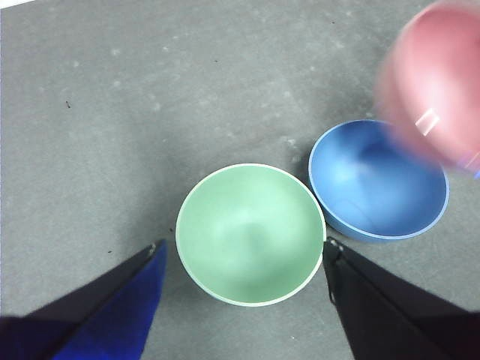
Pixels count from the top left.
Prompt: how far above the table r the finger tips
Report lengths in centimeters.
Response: about 26.0 cm

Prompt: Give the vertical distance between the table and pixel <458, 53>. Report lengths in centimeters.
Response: about 17.0 cm

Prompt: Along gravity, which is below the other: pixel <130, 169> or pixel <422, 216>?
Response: pixel <130, 169>

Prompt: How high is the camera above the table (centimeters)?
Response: about 38.9 cm

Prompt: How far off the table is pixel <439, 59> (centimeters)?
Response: about 16.5 cm

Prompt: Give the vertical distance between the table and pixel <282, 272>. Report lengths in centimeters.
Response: about 3.4 cm

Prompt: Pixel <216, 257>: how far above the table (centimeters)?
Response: about 2.1 cm

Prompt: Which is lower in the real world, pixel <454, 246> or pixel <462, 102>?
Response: pixel <454, 246>

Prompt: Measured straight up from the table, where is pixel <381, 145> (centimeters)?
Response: about 3.9 cm

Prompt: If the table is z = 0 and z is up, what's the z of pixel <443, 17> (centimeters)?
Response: about 19.8 cm

